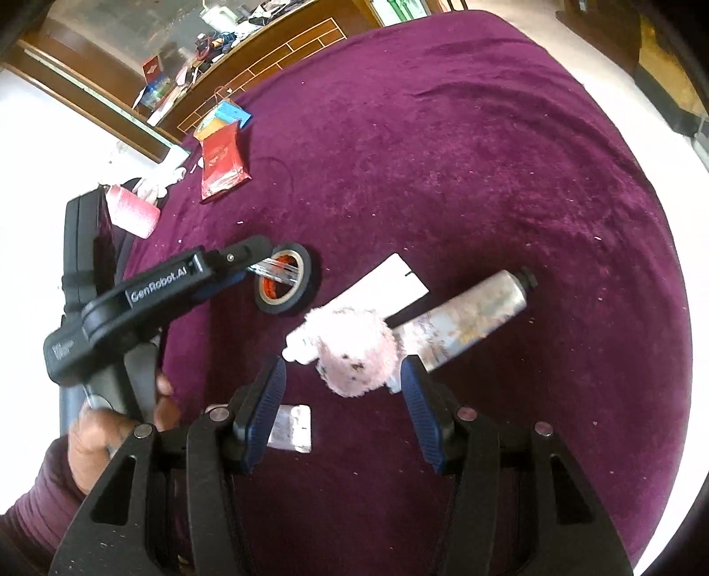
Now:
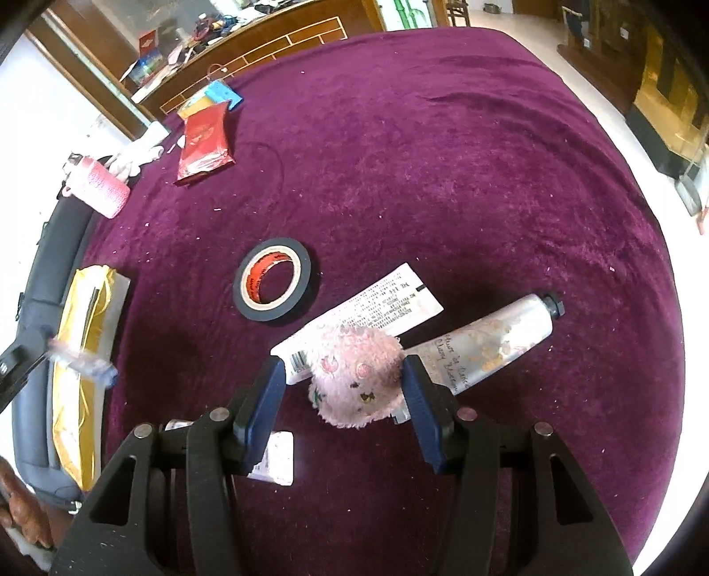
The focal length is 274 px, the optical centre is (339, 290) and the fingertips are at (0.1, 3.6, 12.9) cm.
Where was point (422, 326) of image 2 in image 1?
[410, 307]
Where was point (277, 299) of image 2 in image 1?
[286, 294]
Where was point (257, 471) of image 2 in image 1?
[279, 442]
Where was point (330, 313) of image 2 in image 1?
[332, 302]
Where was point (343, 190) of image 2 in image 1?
[343, 194]
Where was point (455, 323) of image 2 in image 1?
[437, 302]
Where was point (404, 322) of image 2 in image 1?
[393, 306]
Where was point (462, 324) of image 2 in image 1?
[441, 302]
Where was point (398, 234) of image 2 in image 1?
[389, 228]
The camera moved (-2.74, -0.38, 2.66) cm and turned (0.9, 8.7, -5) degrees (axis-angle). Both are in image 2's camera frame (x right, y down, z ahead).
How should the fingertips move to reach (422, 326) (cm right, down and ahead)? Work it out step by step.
Match in image 1: (410, 307)
Lens distortion: small
With the camera's turn undone = (410, 307) rotated by (-0.9, -8.7, 5) degrees = (365, 315)
Disparity in x = 365 - 422 = -57 px
Pixels from centre = 365 - 339 = 26 px
Depth = (focal length * move right - pixels from centre * move ahead) / disparity = (274 * (-2.74) - 26 * 2.66) / (-57) = (-750.76 - 69.16) / (-57) = -819.92 / (-57) = 14.4 cm
Right of the camera ~ 4.5 cm
Down from the camera ~ 2.0 cm
Offset = (right, down, depth) - fingertips = (4.5, 2.0, 14.4) - (0.1, 3.6, 12.9) = (4.4, -1.6, 1.5) cm
Between the fingers? no
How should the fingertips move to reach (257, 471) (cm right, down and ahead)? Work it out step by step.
Match in image 1: (279, 442)
Lens distortion: too large to triangulate
Depth ~ 13.8 cm
Right of the camera ~ -5.1 cm
Down from the camera ~ 11.3 cm
Offset = (right, down, depth) - fingertips = (-5.1, 11.3, 13.8) - (0.1, 3.6, 12.9) = (-5.2, 7.7, 0.9) cm
Between the fingers? no
